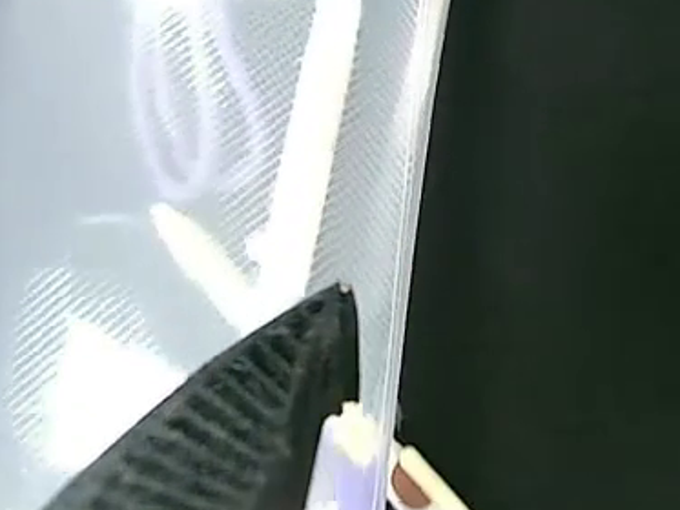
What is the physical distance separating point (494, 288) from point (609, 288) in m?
0.03

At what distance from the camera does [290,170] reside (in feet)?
0.71

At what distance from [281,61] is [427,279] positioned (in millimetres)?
69

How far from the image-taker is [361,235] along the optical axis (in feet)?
0.70

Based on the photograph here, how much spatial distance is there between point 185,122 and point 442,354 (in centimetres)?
9.1

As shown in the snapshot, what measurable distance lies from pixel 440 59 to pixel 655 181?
0.213 feet

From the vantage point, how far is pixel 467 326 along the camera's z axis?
21.4 centimetres

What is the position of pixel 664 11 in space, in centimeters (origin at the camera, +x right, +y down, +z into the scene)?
(8.5, -6.3, 20.6)

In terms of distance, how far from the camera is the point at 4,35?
0.22 meters

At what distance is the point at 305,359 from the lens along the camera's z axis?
0.380 feet

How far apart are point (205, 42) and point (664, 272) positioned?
13.4 centimetres

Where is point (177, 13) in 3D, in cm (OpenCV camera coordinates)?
(-4.3, -6.4, 21.8)

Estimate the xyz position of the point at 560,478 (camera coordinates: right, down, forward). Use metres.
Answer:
(0.057, 0.058, 0.213)

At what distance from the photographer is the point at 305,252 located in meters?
0.21

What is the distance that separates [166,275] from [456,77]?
0.09 m

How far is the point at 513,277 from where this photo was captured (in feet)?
0.70

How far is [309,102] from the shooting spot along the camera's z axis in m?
0.21

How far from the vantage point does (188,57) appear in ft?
0.71
